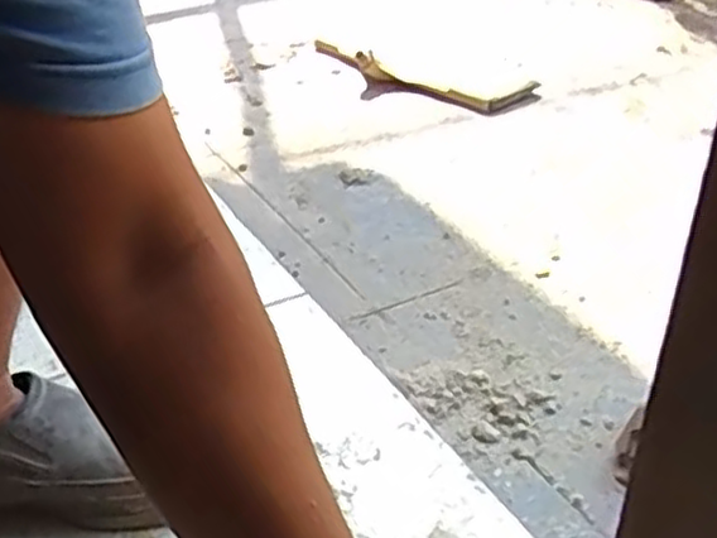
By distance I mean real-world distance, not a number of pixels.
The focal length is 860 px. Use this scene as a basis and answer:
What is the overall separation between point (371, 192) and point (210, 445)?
2.329 ft

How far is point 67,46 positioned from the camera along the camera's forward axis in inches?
11.19

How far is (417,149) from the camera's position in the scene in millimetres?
1171

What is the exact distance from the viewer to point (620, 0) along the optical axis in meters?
2.323

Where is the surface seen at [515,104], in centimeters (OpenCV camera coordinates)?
(22.8, -23.9, 126.3)

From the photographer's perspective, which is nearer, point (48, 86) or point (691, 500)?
point (691, 500)

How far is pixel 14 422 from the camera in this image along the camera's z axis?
1.737 ft

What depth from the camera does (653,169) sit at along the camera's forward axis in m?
1.112

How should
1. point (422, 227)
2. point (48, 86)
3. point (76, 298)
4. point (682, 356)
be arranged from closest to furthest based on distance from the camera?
point (682, 356), point (48, 86), point (76, 298), point (422, 227)

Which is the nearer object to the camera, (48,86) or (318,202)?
(48,86)

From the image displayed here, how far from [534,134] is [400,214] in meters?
0.351

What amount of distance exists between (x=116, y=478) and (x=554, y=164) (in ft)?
2.534

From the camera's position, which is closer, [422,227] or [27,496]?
[27,496]

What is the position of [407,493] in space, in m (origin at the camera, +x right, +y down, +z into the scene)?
(0.033, 0.153, 0.589)

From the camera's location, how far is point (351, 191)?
105.4 centimetres

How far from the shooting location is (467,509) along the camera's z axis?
0.575 metres

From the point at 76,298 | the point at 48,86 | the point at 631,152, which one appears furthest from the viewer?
the point at 631,152

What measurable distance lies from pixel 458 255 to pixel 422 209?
0.103 m

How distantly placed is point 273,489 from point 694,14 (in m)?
2.053

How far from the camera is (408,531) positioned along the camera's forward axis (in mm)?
561

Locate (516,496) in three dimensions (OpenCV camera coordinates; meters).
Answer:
(0.118, 0.170, 0.649)

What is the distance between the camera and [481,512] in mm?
573

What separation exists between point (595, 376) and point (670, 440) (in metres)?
0.515
